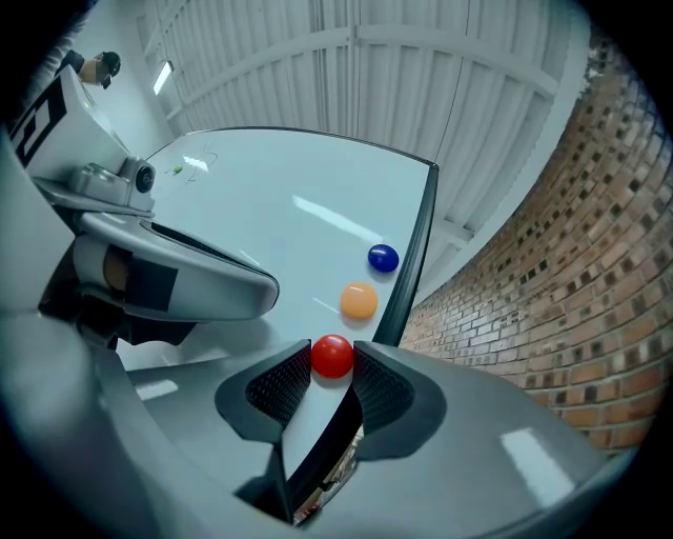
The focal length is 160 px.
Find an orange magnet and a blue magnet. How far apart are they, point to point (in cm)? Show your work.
Orange magnet: at (359, 301), depth ≈ 11.9 cm
Blue magnet: at (383, 257), depth ≈ 13.8 cm
Difference across the image ≈ 4.3 cm
Depth difference = 13.8 − 11.9 = 1.9 cm
Distance = √(difference across the image² + depth difference²) = √(4.3² + 1.9²) = 4.7 cm
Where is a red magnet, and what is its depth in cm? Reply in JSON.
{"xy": [331, 355], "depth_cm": 10.8}
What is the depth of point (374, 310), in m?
0.117
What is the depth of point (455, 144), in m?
0.869
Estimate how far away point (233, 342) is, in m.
0.105
